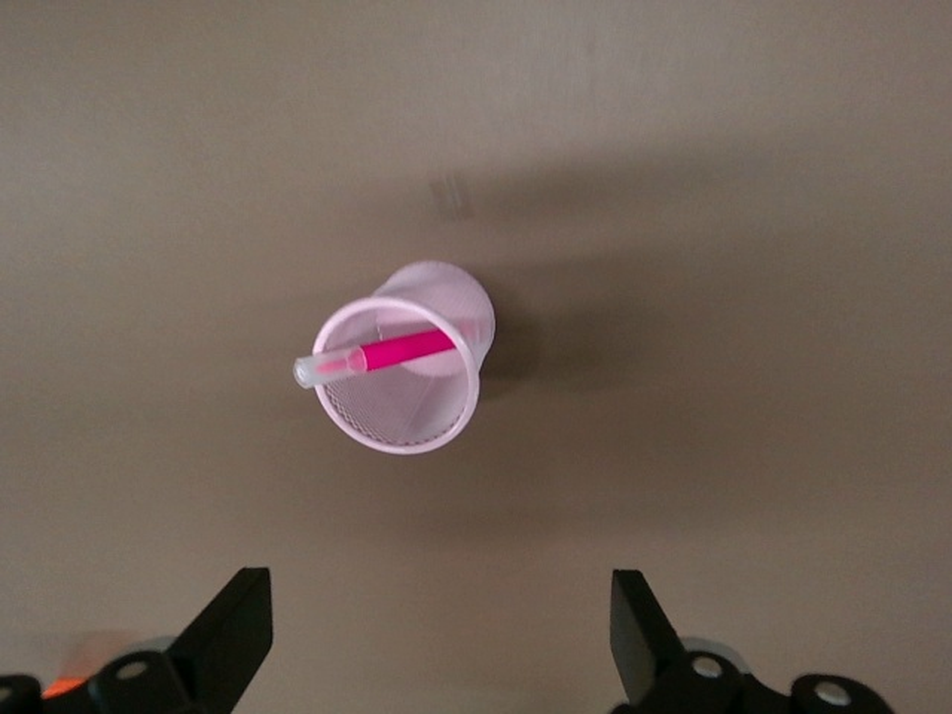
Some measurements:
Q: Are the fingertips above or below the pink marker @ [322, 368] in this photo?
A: Below
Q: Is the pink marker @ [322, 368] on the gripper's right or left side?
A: Left
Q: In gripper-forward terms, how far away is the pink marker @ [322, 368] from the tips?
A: Approx. 0.128 meters
